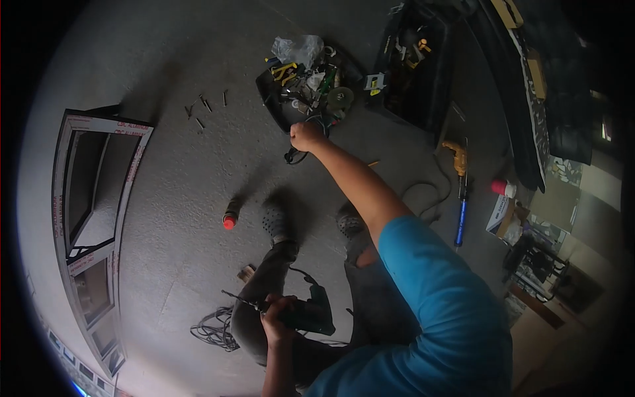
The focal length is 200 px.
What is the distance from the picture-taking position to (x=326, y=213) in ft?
2.81

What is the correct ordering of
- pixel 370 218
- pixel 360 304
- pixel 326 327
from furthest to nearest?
1. pixel 360 304
2. pixel 326 327
3. pixel 370 218

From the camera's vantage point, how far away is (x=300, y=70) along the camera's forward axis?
1.995ft

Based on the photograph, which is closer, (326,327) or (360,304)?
(326,327)

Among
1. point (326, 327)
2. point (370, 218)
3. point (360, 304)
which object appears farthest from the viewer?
point (360, 304)

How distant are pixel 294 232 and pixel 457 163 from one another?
96.4 cm

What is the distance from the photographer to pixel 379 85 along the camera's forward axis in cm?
56.6

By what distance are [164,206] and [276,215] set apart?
492 mm

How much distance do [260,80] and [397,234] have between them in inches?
25.33

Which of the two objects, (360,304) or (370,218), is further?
(360,304)

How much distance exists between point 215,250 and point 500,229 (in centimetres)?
200.5

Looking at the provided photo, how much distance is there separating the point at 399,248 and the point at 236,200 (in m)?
0.65

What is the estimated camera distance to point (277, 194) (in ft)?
2.50

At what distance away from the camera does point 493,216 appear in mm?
1369

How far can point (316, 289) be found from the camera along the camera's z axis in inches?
20.97

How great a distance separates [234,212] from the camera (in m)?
0.60

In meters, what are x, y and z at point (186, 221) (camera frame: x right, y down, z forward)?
(-0.577, 0.076, 0.674)

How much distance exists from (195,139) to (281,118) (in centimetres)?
32.7

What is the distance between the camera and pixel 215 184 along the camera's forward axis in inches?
26.41

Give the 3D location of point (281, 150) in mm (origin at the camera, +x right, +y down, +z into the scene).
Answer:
(-169, -190, 709)

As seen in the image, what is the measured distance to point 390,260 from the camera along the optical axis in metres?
0.26

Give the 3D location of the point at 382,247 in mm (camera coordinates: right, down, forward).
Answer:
(75, 63, 272)
